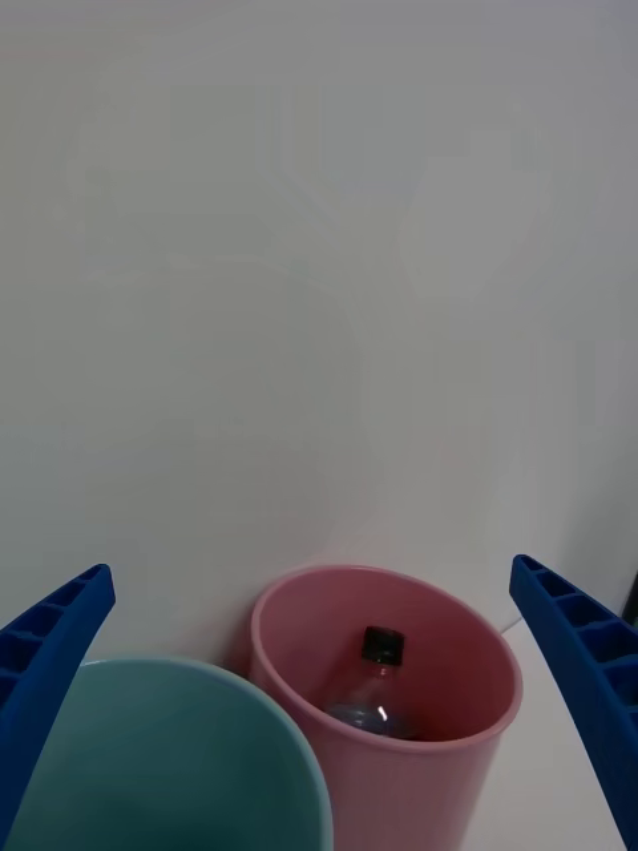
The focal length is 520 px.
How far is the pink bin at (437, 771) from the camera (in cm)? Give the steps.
Actual size ≈ 12.8 cm
Opposite edges: (283, 708), (519, 708)
Size in the image = 519 − 283 = 236 px
Distance = focal length × actual size ÷ size in the image = 520 × 12.8 ÷ 236 = 28.2 cm
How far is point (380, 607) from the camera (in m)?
0.405
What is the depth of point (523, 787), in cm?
49.1
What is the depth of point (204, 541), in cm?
30.7
